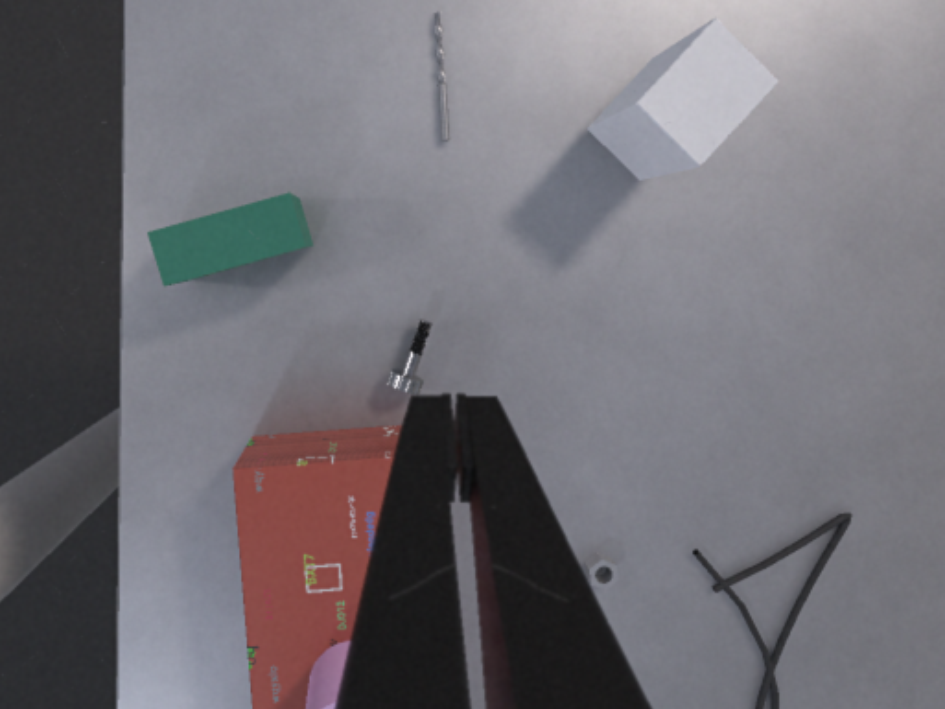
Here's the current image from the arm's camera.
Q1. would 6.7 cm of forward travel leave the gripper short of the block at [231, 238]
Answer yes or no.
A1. yes

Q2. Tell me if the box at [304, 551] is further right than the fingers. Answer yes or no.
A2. no

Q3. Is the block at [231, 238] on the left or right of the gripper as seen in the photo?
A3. left

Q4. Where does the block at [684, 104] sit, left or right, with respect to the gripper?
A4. right

